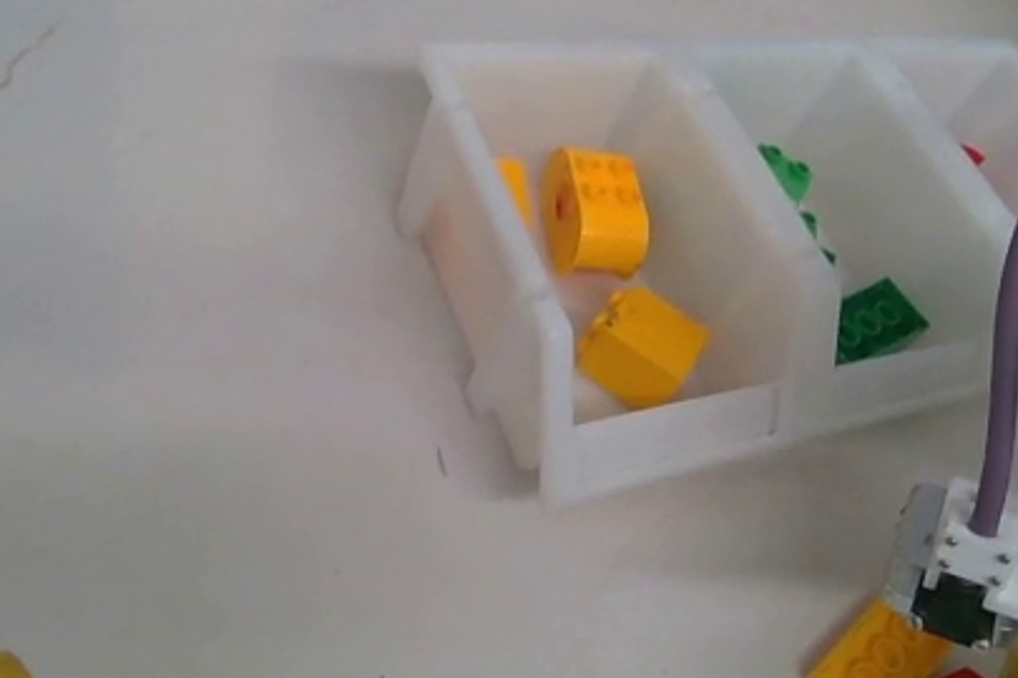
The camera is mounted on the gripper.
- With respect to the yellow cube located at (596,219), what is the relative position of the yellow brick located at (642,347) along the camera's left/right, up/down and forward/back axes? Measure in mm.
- 16 mm to the right; 53 mm down; 24 mm back
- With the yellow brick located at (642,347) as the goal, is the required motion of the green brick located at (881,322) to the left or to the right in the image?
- left
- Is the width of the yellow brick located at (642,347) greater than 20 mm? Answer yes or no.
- yes
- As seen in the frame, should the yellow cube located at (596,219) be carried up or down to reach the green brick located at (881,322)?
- down
